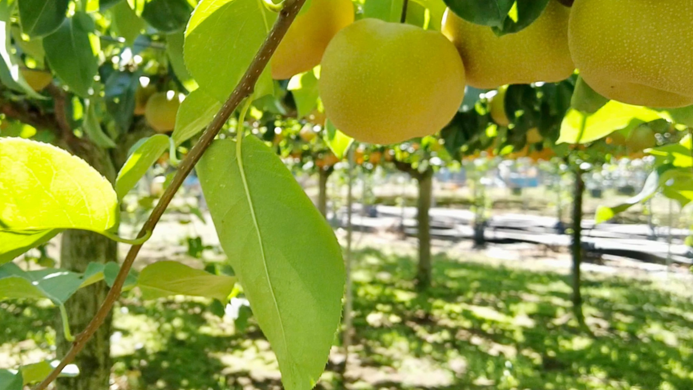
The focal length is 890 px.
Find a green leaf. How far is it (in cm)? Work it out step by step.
Location: (277, 256)
Edges: (231, 141), (320, 375)
Size in pixels = sqrt((320 - 231)^2 + (375 - 141)^2) = 250 px
Physical size: about 12.4 cm
Depth = focal length * physical size / size in pixels = 890 * 12.4 / 250 = 44.1 cm
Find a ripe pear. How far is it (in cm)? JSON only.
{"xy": [667, 31], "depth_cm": 46.7}
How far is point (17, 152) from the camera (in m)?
0.403
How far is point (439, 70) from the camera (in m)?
0.558
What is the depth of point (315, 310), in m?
0.428
